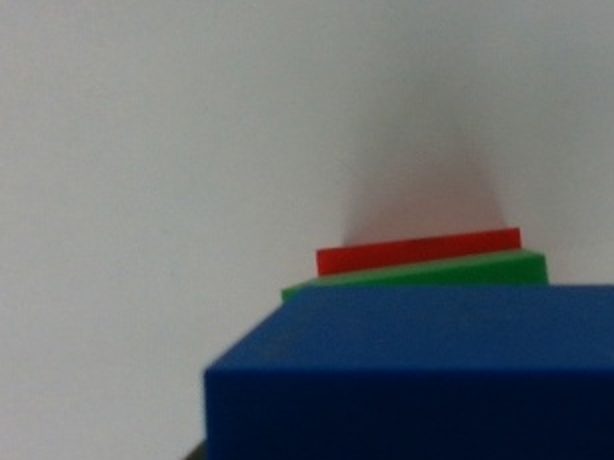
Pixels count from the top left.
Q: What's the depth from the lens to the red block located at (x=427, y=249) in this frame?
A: 25.6 centimeters.
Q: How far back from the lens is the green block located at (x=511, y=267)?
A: 23.2 centimeters.
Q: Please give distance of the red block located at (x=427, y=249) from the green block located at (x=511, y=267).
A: 3.3 centimeters.
